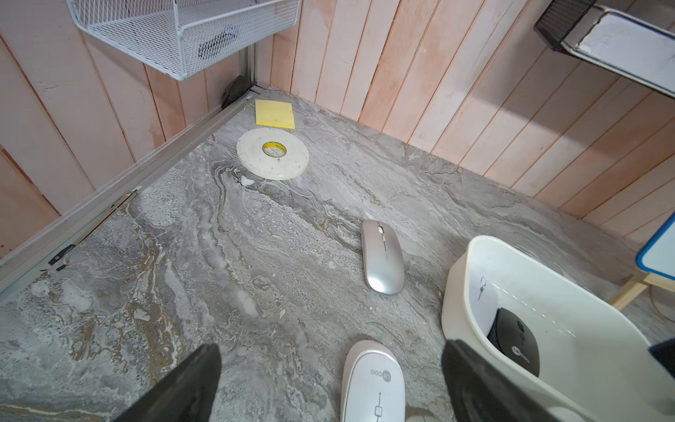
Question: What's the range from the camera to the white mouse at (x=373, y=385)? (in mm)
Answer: Around 213 millimetres.

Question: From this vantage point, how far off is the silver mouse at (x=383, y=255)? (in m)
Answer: Around 0.311 metres.

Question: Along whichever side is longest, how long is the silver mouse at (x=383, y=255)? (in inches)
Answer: Around 3.8 inches.

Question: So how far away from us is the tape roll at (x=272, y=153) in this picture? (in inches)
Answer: Around 16.3 inches.

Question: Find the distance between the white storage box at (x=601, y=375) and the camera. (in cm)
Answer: Around 31.0 centimetres.

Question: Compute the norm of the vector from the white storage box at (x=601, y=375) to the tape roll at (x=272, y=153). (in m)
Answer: Around 0.556 metres.

